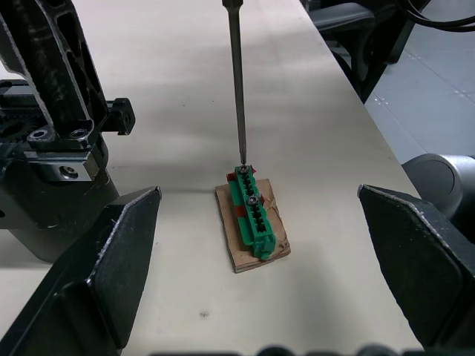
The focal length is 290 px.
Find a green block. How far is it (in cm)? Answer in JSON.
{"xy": [257, 235], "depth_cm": 12.3}
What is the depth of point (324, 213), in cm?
14.8
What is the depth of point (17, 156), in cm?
8.9
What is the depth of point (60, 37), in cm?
8.1
